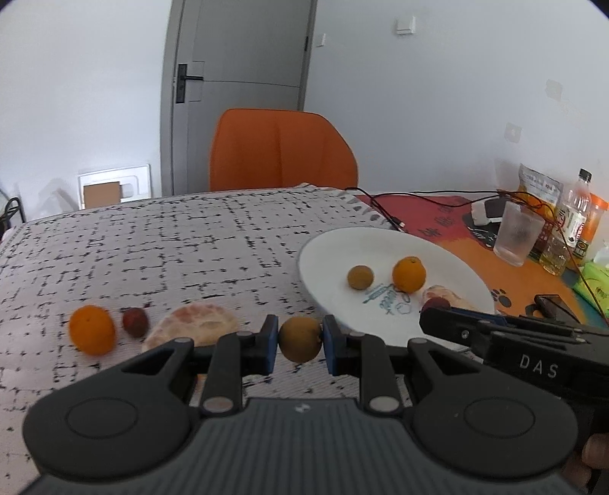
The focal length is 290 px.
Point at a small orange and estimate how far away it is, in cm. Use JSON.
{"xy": [91, 325], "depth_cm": 16.7}
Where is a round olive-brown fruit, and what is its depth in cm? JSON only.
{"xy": [301, 332], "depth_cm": 12.8}
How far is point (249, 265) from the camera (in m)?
0.314
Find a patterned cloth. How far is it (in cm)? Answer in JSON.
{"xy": [223, 248], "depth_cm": 33.4}
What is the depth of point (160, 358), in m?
0.083
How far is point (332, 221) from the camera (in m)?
0.448
